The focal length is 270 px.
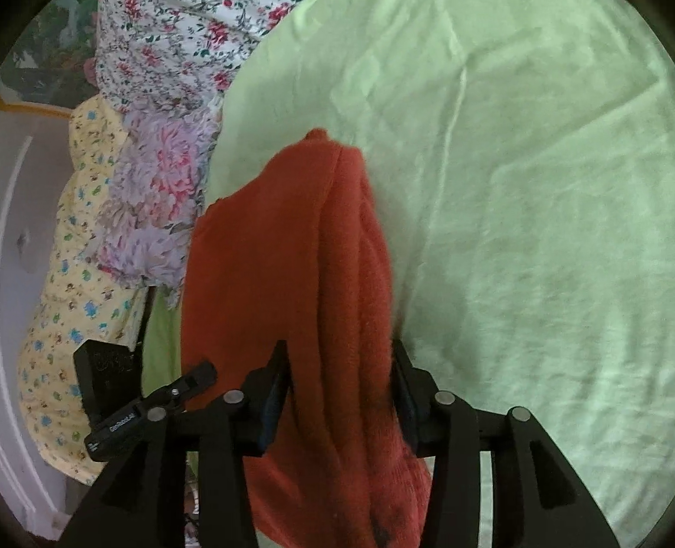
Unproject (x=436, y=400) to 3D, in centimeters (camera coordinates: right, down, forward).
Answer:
(3.1, 4.0, 7.3)

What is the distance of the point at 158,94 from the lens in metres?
0.332

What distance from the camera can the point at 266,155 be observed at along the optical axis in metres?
0.245

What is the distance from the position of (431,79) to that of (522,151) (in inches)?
2.94

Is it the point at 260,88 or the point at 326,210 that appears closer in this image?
the point at 326,210

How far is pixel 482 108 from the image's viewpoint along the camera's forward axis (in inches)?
3.93

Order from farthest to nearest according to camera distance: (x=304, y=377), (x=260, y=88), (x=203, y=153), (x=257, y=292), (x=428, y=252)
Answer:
(x=203, y=153), (x=260, y=88), (x=257, y=292), (x=428, y=252), (x=304, y=377)

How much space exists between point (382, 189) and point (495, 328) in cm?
9.2

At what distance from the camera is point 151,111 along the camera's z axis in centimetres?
37.3

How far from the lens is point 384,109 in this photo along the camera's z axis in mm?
146

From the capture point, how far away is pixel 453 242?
109mm

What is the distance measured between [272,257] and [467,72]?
150mm

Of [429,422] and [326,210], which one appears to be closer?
[429,422]

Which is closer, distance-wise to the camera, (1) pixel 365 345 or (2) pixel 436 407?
(2) pixel 436 407

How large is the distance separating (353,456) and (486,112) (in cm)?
16.4

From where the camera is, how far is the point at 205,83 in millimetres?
316

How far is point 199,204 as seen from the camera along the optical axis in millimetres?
411

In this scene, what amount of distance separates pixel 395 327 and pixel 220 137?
15.17 inches

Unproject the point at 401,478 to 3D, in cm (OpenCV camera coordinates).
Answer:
(2.6, 8.2, 8.2)

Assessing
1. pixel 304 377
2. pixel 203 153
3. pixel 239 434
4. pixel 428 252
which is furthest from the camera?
pixel 203 153

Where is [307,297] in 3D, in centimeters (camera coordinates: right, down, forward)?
(-1.2, 0.9, 10.4)

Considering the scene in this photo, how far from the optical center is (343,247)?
10.4cm

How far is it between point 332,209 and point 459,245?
5.7 cm
